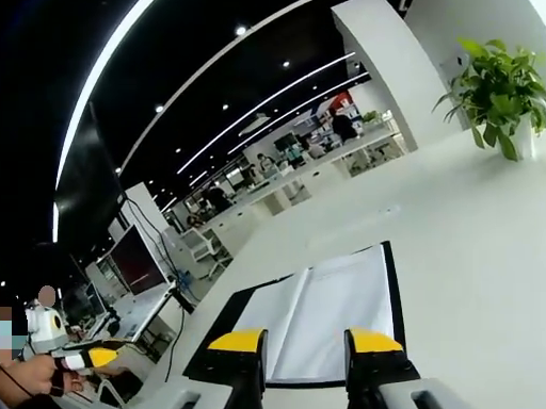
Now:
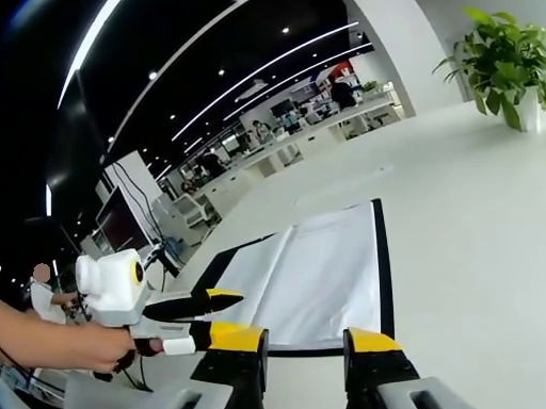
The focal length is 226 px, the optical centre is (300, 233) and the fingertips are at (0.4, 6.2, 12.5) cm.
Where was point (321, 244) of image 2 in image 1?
[338, 287]
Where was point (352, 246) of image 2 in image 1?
[367, 288]
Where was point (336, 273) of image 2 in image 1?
[353, 314]
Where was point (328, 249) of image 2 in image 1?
[345, 292]
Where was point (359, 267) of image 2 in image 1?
[374, 307]
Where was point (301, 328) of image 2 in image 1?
[325, 364]
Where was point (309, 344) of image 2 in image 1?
[334, 376]
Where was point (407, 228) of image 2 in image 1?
[418, 266]
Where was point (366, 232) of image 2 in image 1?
[378, 274]
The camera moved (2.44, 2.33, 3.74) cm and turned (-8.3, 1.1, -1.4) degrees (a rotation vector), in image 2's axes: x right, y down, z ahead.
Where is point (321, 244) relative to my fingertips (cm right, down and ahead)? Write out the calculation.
In image 1: (338, 287)
Lens distortion: too large to triangulate
Estimated depth: about 39.0 cm
Right of the camera = (x - centre x) * depth / focal length = (321 - 300) * 39.0 / 226 = 3.6 cm
Down from the camera = (y - centre y) * depth / focal length = (244 - 233) * 39.0 / 226 = 1.9 cm
Offset = (right, down, depth) - fingertips = (3.6, 1.9, 39.0) - (0.4, 6.2, 12.5) = (3.2, -4.3, 26.5) cm
Is that point where the fingertips would close? no
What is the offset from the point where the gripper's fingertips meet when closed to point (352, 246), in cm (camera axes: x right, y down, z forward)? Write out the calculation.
In image 1: (367, 288)
Lens distortion: too large to triangulate
Estimated depth: about 34.5 cm
Right of the camera: about 8.1 cm
Down from the camera: about 2.0 cm
Offset = (right, down, depth) - fingertips = (8.1, 2.0, 34.5) - (0.4, 6.2, 12.5) = (7.7, -4.2, 22.0) cm
Is that point where the fingertips would close? no
